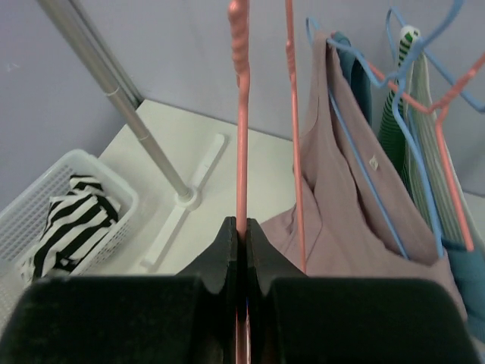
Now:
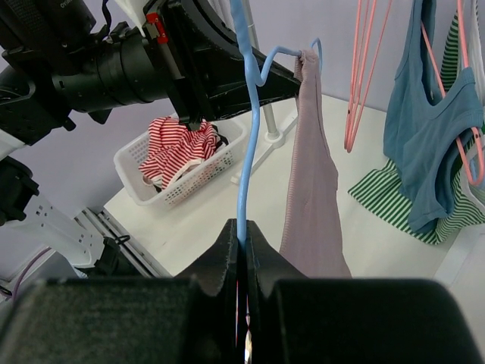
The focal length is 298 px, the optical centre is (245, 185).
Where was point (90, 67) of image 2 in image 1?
moved
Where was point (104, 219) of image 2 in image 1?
out of view
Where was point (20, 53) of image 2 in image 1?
moved
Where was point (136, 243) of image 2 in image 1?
out of view
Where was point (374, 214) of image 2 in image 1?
hidden
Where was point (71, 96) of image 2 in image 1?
moved
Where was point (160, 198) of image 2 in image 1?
hidden
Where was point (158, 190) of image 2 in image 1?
hidden
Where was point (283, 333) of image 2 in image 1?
on the gripper
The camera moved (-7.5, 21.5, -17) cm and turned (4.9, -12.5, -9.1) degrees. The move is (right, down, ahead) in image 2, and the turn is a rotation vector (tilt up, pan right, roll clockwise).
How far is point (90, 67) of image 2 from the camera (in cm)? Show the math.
Same point in image 1: it moved, so can't triangulate
Depth by eye ≈ 23.9 cm
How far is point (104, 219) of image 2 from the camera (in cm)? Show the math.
Same point in image 1: out of view, so can't triangulate
Depth by eye ≈ 88.9 cm
